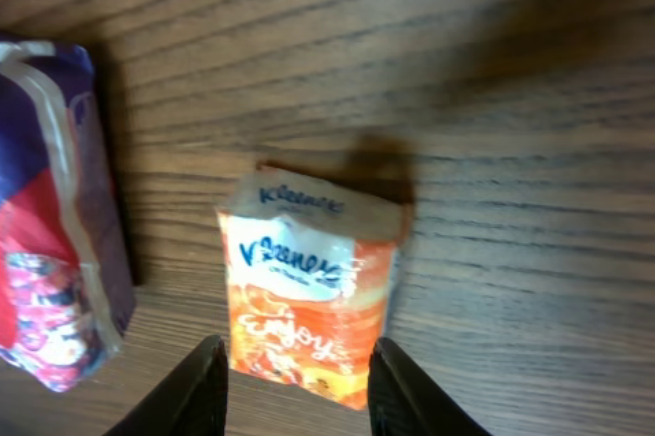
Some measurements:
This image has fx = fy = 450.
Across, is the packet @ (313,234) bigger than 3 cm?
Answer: Yes
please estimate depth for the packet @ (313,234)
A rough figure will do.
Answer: About 12 cm
